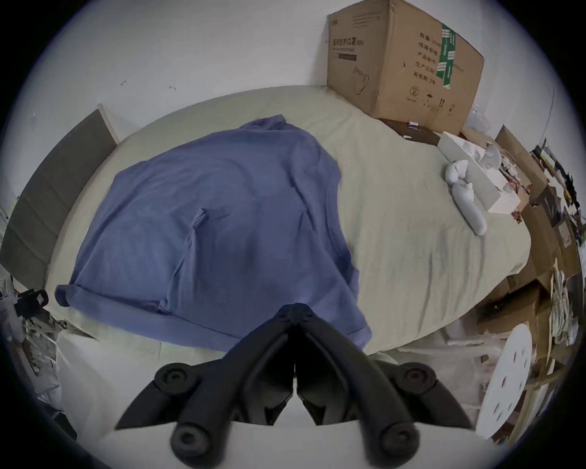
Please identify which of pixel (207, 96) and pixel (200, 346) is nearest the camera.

The nearer one is pixel (200, 346).

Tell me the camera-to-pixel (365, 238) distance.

Depth: 0.217 m.

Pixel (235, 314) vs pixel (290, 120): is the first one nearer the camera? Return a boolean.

true

